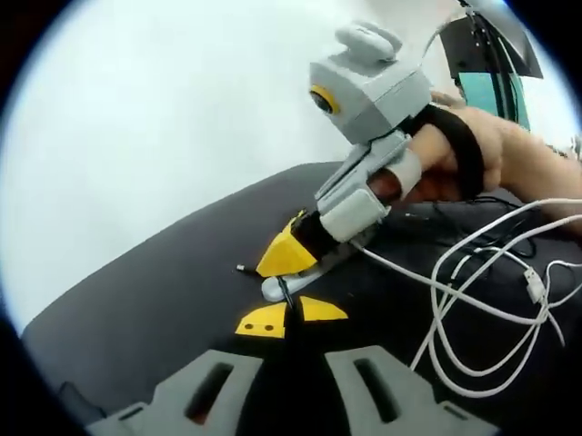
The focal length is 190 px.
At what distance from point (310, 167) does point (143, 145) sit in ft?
1.324

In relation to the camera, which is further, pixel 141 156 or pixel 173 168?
pixel 173 168

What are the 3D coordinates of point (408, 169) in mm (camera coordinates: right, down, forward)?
(59, -26, 86)

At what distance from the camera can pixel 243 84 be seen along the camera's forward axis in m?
0.372

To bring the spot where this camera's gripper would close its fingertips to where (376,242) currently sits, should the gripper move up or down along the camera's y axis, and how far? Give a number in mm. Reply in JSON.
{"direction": "up", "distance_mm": 29}

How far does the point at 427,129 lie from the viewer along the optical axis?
0.280ft

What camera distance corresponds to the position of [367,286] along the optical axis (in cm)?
11.9

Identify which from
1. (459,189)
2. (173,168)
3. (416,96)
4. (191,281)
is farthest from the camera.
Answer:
(173,168)

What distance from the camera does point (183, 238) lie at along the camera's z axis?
24.8 centimetres

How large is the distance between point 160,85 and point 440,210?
0.507 metres

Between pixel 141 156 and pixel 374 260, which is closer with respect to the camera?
pixel 374 260

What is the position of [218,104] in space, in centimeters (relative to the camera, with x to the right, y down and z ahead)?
(-16.9, -25.1, 34.2)

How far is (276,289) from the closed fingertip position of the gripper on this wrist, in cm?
1.1

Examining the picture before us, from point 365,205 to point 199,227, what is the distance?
259 millimetres

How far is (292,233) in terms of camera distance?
117mm

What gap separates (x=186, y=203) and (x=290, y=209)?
8.68 inches

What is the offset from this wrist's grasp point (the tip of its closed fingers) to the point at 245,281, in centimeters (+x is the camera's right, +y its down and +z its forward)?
(-3.9, 0.0, 2.2)

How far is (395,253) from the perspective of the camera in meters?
0.140

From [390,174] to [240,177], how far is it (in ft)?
1.250

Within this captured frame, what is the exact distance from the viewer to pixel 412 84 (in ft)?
0.230

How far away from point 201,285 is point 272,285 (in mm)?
71

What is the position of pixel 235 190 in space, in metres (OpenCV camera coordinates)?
(-0.137, -0.064, 0.413)

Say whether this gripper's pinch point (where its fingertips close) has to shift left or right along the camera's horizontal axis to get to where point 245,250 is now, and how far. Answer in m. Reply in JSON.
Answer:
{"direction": "left", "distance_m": 0.050}

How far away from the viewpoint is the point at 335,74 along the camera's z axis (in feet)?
0.256

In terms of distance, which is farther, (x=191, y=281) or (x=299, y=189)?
(x=299, y=189)

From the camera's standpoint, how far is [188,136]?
1.025ft

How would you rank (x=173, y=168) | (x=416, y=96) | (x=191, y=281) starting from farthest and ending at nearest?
(x=173, y=168)
(x=191, y=281)
(x=416, y=96)
